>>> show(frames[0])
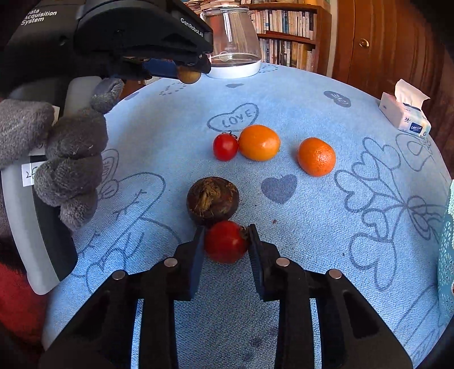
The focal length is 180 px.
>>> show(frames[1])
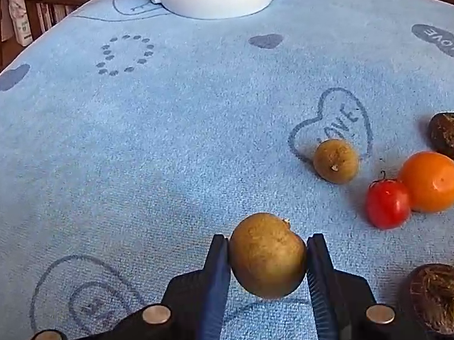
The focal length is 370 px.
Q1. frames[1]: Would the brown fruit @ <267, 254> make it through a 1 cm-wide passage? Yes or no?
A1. no

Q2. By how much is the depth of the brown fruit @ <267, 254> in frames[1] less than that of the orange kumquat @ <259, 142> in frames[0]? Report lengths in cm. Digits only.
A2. 4.9

